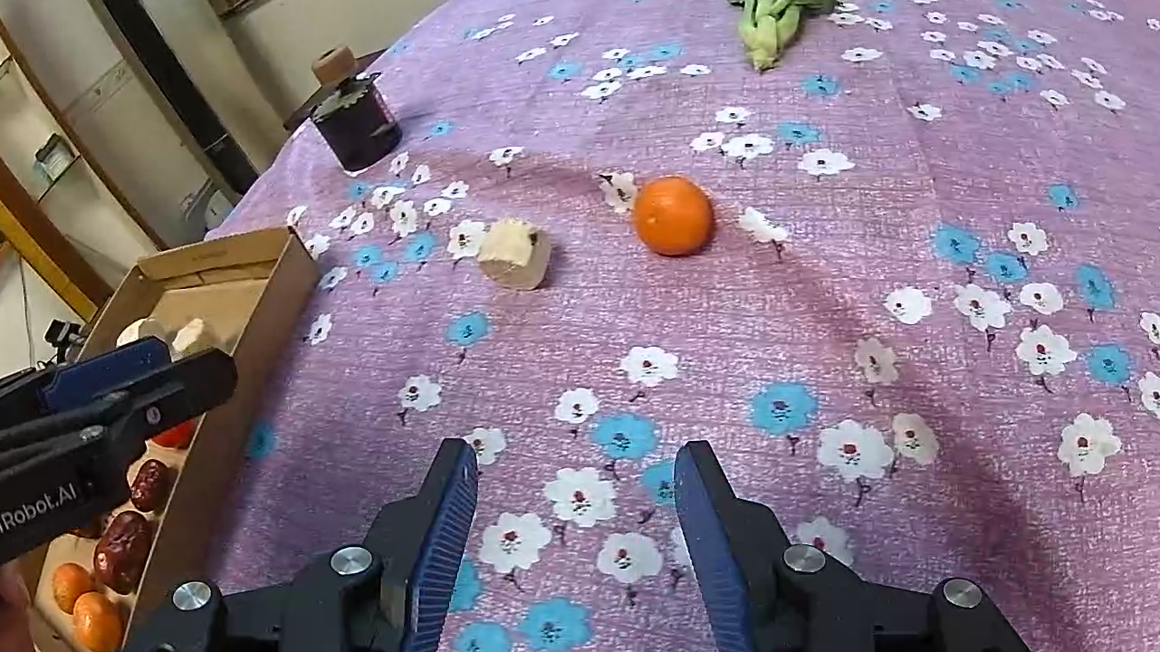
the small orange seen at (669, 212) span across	3.4 centimetres.
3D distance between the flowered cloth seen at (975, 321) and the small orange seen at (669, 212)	13.3 centimetres.
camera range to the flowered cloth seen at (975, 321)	17.3 centimetres.
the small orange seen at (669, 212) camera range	22.4 centimetres.
